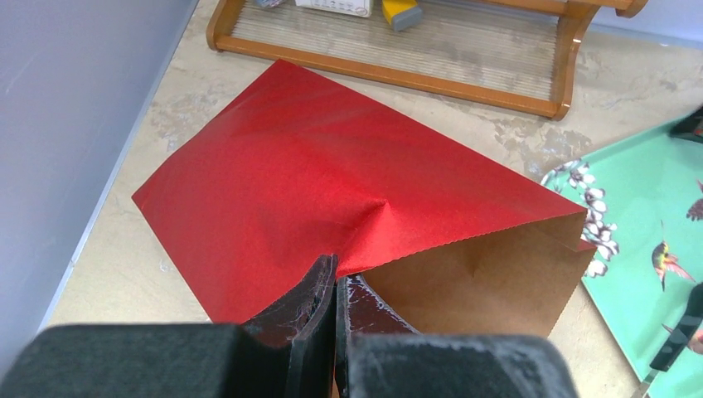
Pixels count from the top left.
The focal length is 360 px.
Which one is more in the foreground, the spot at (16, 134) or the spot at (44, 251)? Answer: The spot at (16, 134).
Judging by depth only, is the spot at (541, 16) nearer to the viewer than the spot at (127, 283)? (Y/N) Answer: N.
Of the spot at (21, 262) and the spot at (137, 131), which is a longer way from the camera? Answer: The spot at (137, 131).
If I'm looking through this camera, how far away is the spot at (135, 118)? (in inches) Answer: 20.0 in.
